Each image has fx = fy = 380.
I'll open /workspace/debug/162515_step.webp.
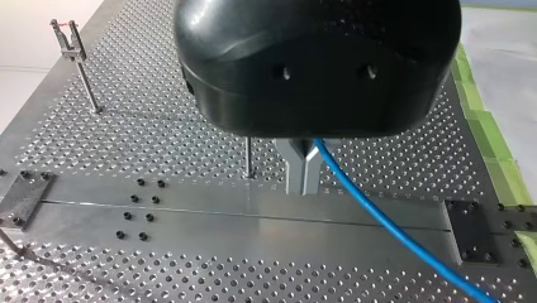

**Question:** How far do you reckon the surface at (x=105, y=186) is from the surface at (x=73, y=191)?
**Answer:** 4.5 cm

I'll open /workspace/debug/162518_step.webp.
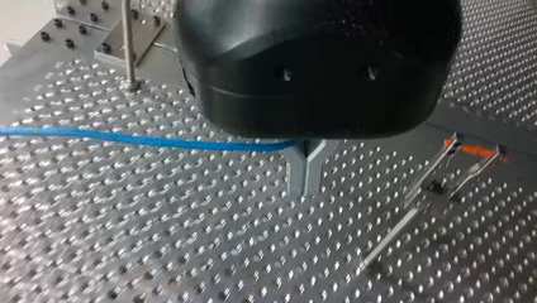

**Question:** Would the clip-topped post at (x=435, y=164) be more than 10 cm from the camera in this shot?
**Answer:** Yep

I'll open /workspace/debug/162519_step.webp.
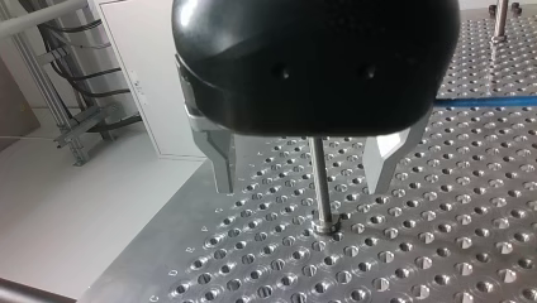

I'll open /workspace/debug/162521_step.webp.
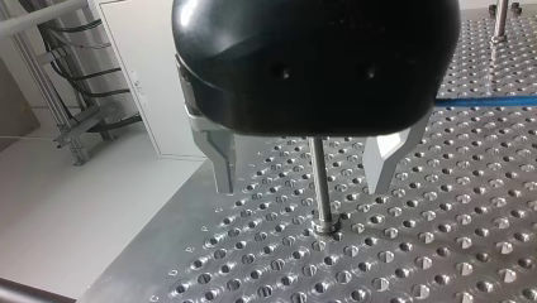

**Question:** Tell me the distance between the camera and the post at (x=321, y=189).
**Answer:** 23.5 cm

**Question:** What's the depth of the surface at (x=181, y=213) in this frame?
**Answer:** 29.3 cm

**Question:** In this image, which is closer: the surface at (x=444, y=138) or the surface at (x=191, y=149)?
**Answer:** The surface at (x=444, y=138)

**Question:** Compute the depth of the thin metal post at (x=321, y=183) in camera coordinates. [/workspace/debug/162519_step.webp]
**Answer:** 23.3 cm

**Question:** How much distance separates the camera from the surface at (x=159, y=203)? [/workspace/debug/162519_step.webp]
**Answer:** 151.3 cm

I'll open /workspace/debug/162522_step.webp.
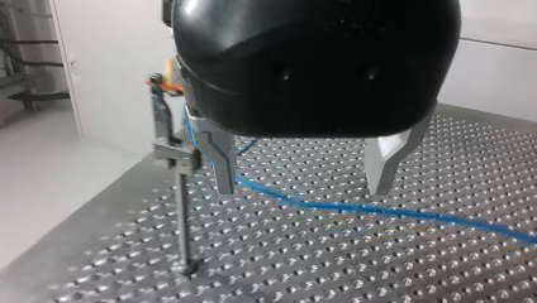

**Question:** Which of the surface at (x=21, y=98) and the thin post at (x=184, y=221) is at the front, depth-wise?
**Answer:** The thin post at (x=184, y=221)

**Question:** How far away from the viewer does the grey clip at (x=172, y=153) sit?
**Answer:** 26.0 cm

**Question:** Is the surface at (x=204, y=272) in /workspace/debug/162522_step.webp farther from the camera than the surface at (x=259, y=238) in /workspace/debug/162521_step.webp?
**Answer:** Yep

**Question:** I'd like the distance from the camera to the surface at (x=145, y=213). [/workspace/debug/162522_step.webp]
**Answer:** 38.4 cm

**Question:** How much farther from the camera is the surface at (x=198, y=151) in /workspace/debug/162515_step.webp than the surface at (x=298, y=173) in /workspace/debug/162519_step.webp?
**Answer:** 31.1 cm

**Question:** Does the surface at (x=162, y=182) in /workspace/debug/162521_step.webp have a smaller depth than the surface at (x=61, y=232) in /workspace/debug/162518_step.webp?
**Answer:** Nope

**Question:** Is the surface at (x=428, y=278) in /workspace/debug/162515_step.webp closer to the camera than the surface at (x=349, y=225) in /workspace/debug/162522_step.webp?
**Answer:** Nope

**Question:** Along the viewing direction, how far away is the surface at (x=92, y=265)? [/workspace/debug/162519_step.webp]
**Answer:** 128.9 cm

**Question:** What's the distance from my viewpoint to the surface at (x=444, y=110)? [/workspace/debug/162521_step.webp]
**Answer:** 35.5 cm

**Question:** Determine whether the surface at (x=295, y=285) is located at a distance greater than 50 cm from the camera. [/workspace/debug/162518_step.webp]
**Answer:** Nope

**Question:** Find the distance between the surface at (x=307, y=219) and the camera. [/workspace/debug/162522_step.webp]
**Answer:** 39.7 cm

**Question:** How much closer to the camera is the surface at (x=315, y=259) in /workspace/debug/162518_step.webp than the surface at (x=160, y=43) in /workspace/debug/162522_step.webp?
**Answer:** 104.2 cm

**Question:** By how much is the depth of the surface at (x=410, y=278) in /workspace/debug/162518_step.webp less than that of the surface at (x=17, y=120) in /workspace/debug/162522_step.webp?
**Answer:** 153.3 cm

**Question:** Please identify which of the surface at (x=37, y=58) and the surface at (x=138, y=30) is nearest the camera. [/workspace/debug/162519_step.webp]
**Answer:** The surface at (x=138, y=30)

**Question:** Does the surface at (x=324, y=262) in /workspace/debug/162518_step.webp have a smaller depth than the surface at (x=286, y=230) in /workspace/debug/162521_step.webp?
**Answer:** Nope

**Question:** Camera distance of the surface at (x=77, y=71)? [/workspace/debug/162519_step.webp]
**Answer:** 190.2 cm

